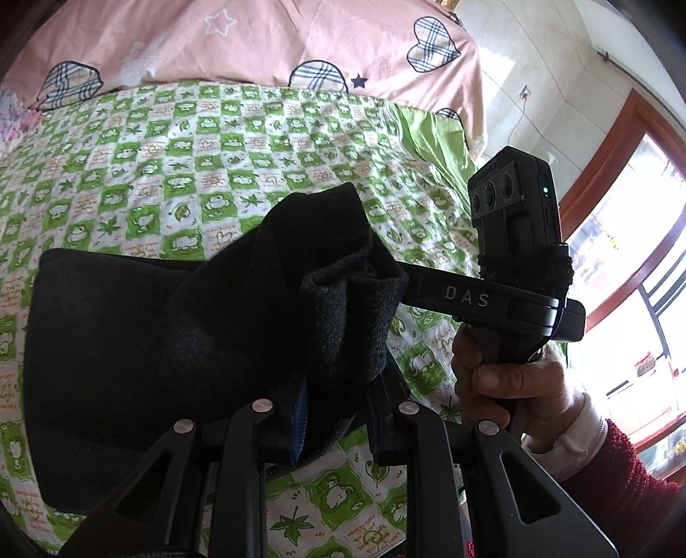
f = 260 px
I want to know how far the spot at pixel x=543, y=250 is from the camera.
approx. 10.9 cm
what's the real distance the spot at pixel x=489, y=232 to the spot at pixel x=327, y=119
approx. 42.1 cm
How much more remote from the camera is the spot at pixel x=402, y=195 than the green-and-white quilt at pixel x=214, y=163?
approx. 9.7 cm
